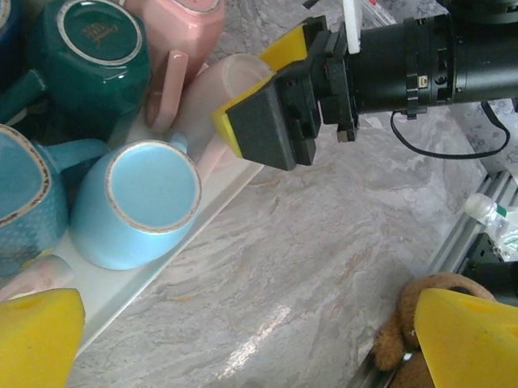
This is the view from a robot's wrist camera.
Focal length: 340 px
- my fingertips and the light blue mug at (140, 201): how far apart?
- Distance is 11.7 cm.
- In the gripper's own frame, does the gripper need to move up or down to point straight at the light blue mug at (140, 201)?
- You'd move down.
